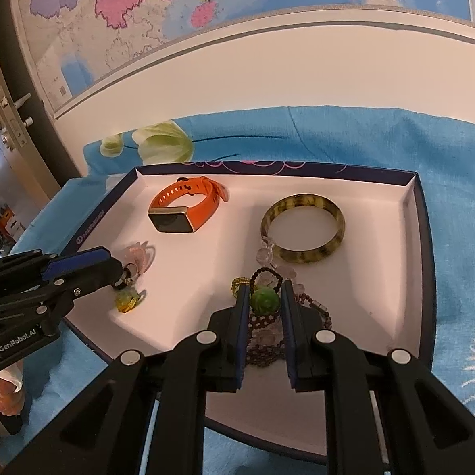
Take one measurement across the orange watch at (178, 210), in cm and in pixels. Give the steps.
Real size: about 6.7 cm
Edges: (158, 230), (211, 179)
Apparent size = sqrt((211 - 158)^2 + (230 - 179)^2) = 74 px
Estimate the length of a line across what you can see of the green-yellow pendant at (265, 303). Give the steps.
Real size: about 1.5 cm
Edges: (265, 286), (265, 315)
Apparent size = 315 - 286 = 29 px
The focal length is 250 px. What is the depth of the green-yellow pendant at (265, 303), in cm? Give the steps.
Depth = focal length * real size / apparent size = 250 * 1.5 / 29 = 12.9 cm
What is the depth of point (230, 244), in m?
0.189
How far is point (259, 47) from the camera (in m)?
0.211
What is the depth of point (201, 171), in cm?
23.6
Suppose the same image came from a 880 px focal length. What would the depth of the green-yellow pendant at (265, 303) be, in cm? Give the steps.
Depth = focal length * real size / apparent size = 880 * 1.5 / 29 = 45.5 cm
